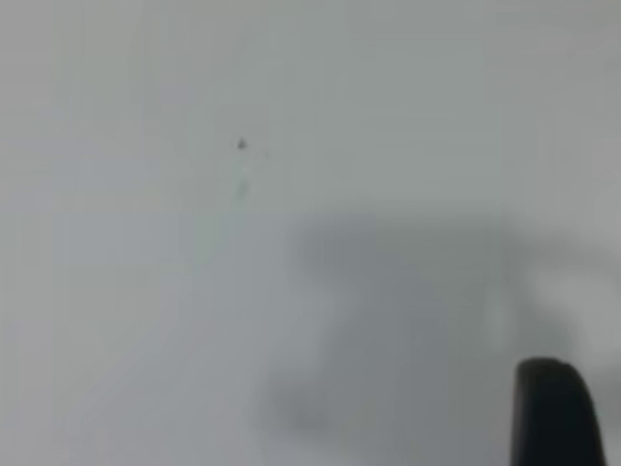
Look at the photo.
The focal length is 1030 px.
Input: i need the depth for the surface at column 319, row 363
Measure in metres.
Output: Roughly 0.489 metres.
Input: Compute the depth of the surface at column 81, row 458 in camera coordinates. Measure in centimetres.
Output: Roughly 51.0 centimetres.
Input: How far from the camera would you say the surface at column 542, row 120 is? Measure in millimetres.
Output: Roughly 471 millimetres.
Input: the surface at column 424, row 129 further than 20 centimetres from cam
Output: Yes.
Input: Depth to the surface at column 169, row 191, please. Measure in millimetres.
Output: Roughly 504 millimetres.
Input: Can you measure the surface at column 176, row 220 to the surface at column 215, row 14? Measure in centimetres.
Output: Roughly 10.1 centimetres.
